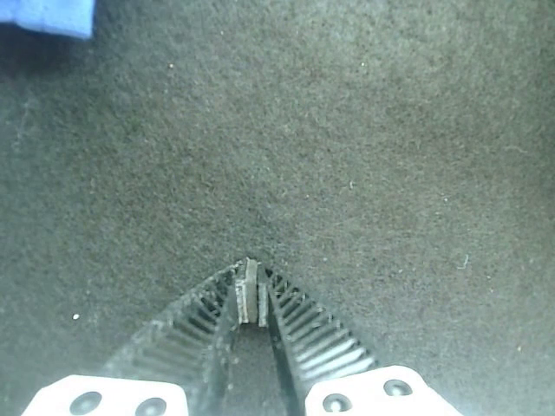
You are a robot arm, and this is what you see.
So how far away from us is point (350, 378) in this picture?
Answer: 81 mm.
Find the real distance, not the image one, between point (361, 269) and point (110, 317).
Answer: 84 mm.
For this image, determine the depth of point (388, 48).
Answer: 124 mm.
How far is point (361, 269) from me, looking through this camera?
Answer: 132 mm.
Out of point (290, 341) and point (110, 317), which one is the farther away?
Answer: Point (110, 317).
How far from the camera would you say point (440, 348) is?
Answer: 136 mm.
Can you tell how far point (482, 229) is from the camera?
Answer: 133 mm.
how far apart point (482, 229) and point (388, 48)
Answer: 67 mm.
